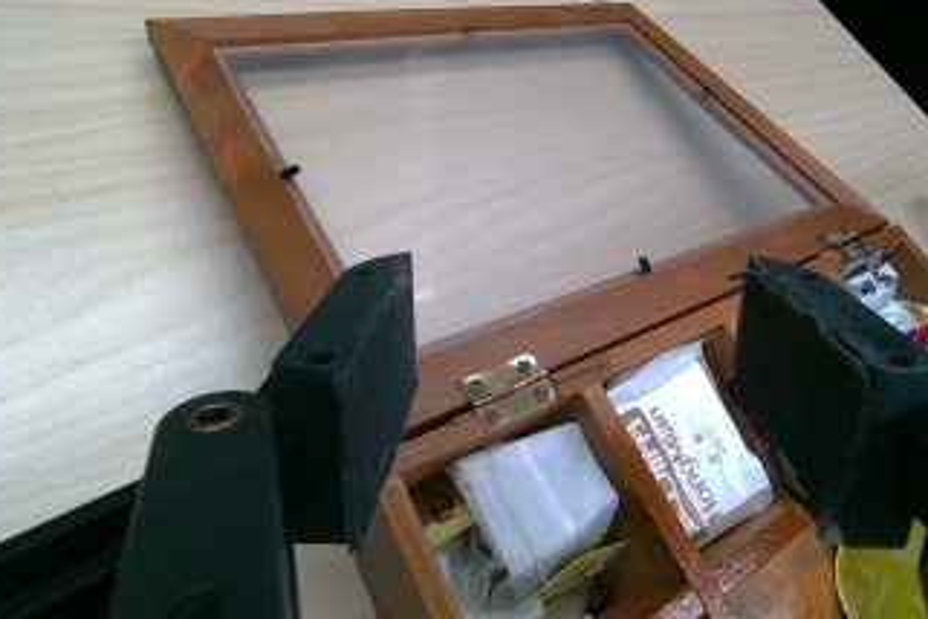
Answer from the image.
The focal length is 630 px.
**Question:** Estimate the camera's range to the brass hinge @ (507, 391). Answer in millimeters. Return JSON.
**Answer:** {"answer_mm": 168}

